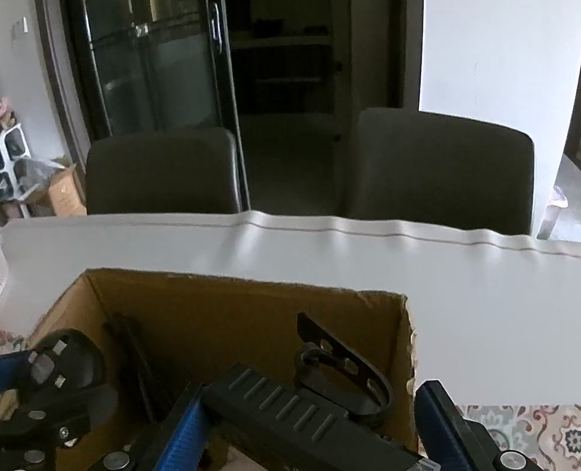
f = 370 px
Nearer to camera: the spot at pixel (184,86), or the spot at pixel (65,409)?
the spot at pixel (65,409)

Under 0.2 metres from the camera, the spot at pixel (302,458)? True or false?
true

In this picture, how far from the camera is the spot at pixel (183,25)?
1.28 metres

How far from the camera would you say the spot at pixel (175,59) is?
1.38 metres

